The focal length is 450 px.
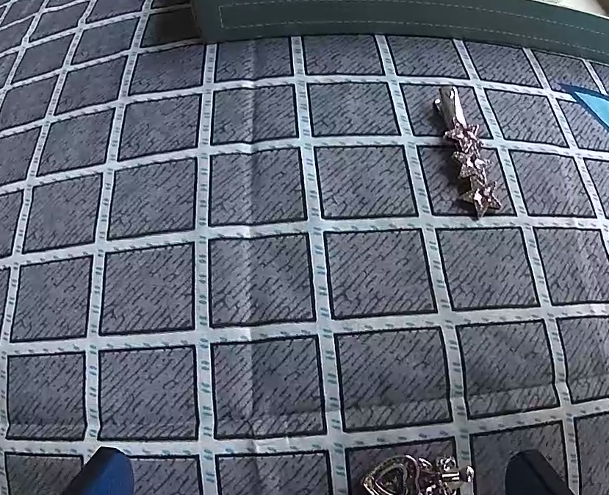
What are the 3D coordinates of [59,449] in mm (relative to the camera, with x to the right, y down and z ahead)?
(-90, 69, 134)

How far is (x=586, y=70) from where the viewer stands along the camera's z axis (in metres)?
0.218

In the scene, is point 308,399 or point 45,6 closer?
point 308,399

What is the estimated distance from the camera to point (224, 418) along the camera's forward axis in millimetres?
141

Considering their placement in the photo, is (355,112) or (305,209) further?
(355,112)

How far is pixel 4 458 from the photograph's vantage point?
0.433ft

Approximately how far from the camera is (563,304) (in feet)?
0.515

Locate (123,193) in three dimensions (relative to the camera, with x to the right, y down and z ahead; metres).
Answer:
(-0.076, -0.024, 0.179)

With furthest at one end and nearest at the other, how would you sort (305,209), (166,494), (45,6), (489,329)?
(45,6), (305,209), (489,329), (166,494)

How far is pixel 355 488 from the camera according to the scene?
0.130 m

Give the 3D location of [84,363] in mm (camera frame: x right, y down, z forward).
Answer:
(-81, 40, 149)

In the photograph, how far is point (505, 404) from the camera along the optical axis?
0.462 ft

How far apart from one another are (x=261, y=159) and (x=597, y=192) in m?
0.153

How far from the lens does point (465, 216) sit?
0.173 metres

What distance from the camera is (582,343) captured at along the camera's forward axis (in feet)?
0.489

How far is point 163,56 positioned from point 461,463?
9.07 inches

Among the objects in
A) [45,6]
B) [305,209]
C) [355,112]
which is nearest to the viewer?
[305,209]

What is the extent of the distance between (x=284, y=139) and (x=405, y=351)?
0.325 ft

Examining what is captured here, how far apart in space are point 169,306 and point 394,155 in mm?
107

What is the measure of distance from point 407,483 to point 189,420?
7.5cm

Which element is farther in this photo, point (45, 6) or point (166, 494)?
point (45, 6)

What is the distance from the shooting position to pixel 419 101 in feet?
0.653

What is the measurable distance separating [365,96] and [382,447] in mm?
148
